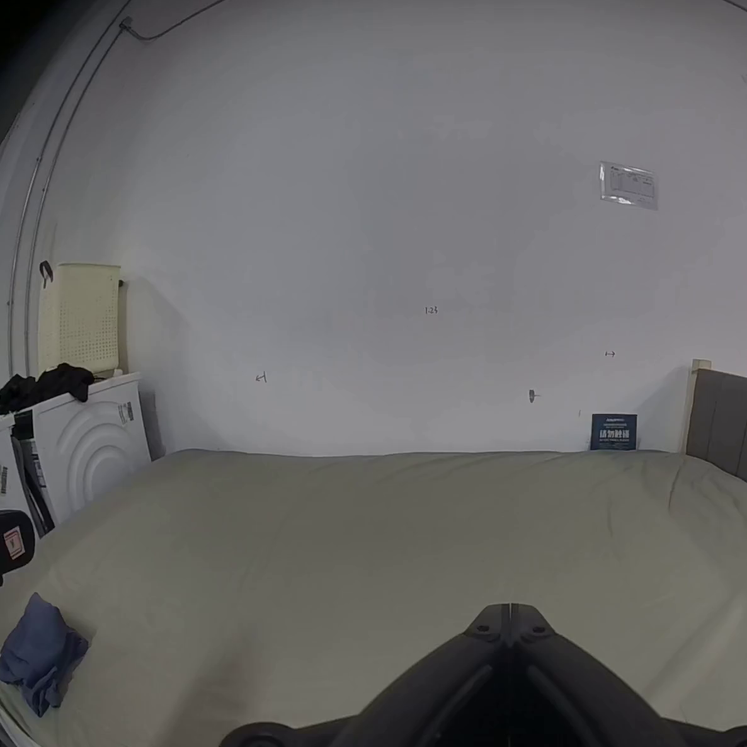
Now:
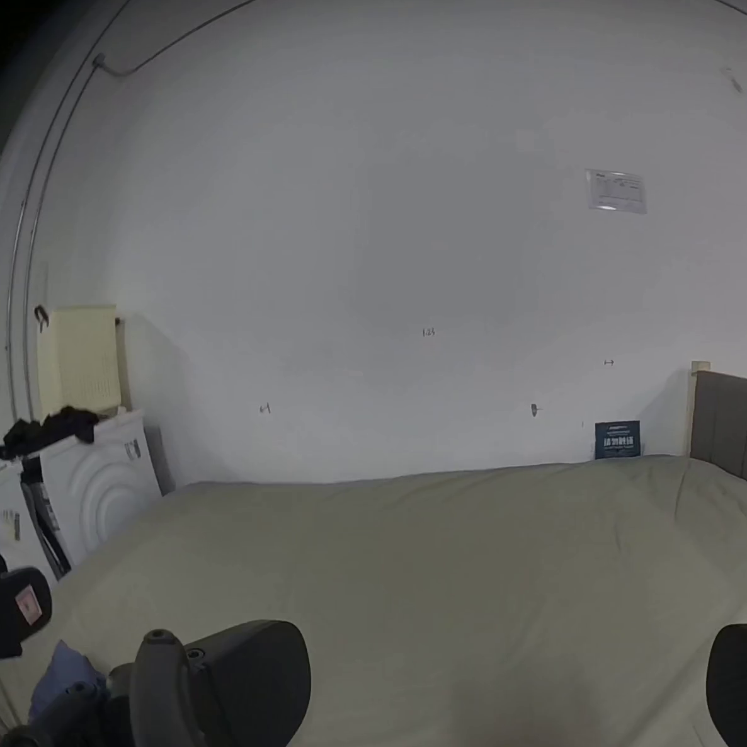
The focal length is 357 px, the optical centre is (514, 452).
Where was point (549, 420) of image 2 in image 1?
[546, 408]
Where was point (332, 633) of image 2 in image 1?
[310, 601]
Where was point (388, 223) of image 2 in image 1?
[398, 200]
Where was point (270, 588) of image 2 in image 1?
[251, 553]
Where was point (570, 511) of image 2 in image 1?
[563, 496]
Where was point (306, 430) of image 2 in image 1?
[300, 402]
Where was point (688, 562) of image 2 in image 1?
[680, 552]
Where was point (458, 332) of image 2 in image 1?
[460, 313]
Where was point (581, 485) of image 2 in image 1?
[574, 473]
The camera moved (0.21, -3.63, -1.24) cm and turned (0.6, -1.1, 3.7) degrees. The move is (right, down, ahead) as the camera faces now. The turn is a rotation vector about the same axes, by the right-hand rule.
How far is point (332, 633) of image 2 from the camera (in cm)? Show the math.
Same point in image 1: (310, 601)
Lens distortion: too large to triangulate
Estimated depth ≈ 46.9 cm
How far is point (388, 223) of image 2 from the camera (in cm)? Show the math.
Same point in image 1: (398, 200)
Lens distortion: too large to triangulate
Estimated depth ≈ 97.2 cm
